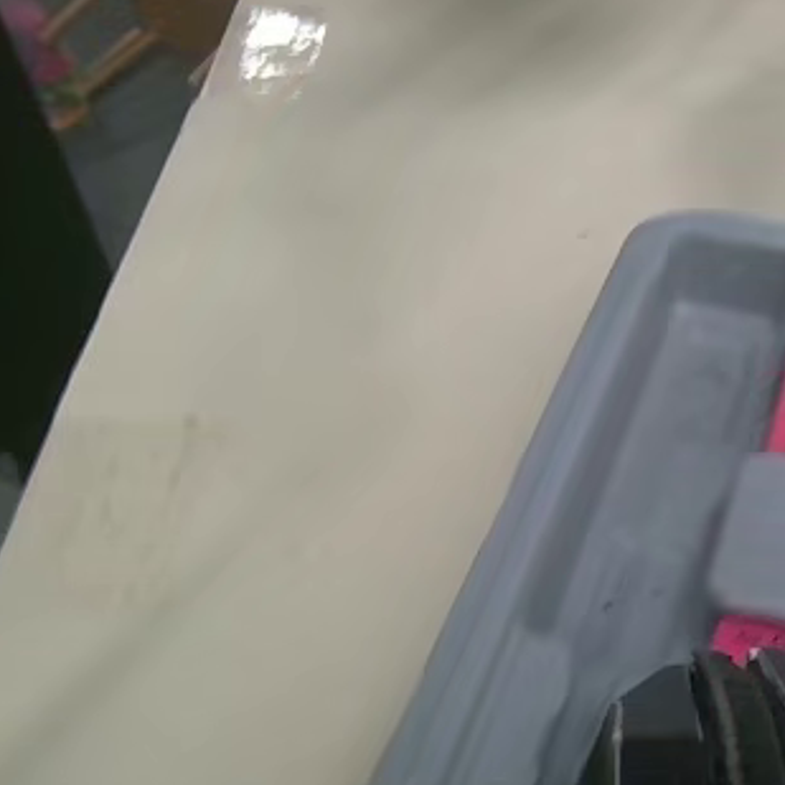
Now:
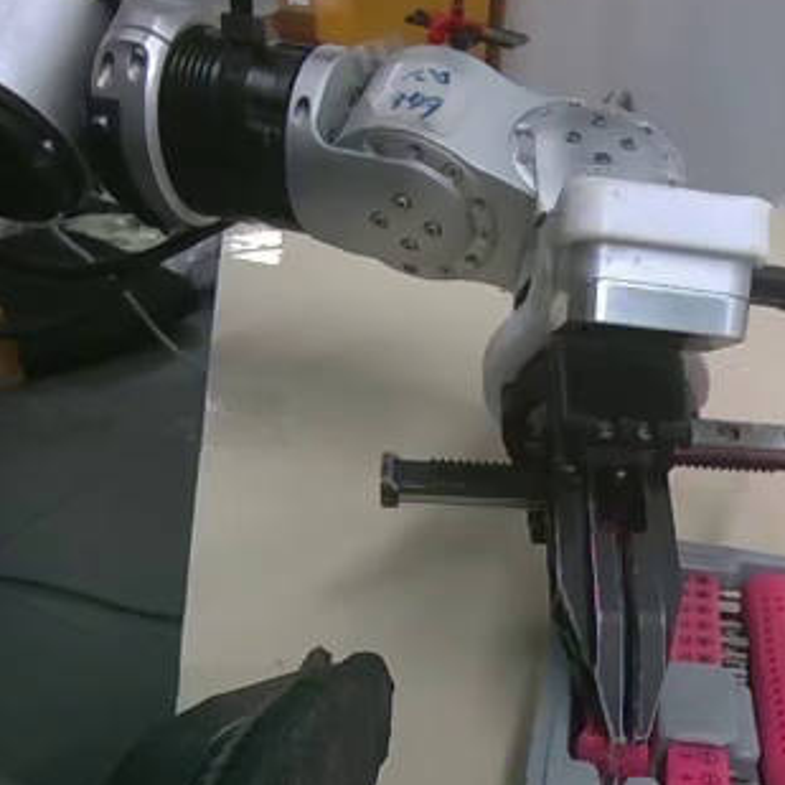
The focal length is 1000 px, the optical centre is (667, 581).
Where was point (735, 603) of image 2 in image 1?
out of view
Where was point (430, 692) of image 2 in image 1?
[372, 480]
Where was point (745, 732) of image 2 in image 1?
out of view
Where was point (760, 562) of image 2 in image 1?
out of view
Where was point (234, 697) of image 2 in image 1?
on the gripper
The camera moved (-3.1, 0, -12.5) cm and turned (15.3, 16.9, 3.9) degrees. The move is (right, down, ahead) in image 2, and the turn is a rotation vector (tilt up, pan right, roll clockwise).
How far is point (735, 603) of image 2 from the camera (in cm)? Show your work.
Same point in image 1: out of view, so can't triangulate
Depth by eye ≈ 31.0 cm
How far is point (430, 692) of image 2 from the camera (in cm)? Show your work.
Same point in image 1: (372, 480)
Lens distortion: small
Corrected for the turn = (372, 480) rotated by (-15.3, -16.9, -3.9) degrees = (4, 791)
Disparity in x = 4 - 430 = -426 px
Pixels from centre = 4 - 667 = -663 px
Depth = (focal length * move right - pixels from centre * move ahead) / disparity = (1000 * (-3.1) - (-663) * (-12.5)) / (-426) = (-3100 - 8287.5) / (-426) = -11387.5 / (-426) = 26.7 cm
